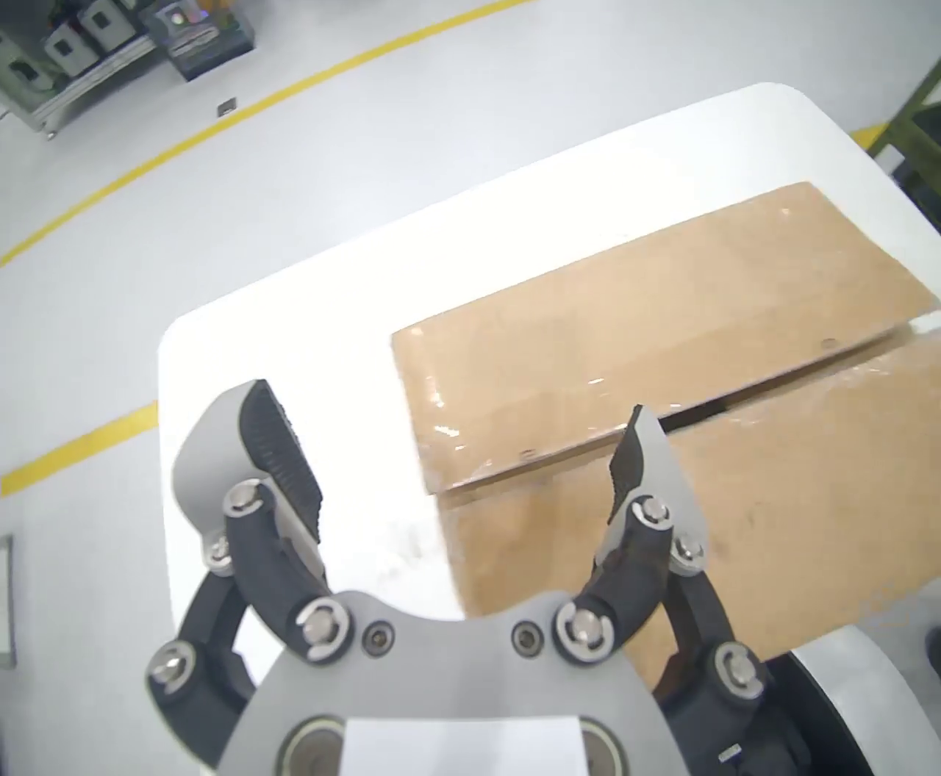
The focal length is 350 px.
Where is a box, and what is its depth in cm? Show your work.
Position in the image: (762, 314)
Endpoints: (626, 245), (771, 655)
Span in pixels = √((771 − 626)² + (655 − 245)²) = 435 px
Real span ≈ 23.4 cm
Depth = focal length × real span / span in pixels = 350 × 23.4 / 435 = 18.8 cm
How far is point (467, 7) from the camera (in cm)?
165.6
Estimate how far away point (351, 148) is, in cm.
146.7
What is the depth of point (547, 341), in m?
0.216
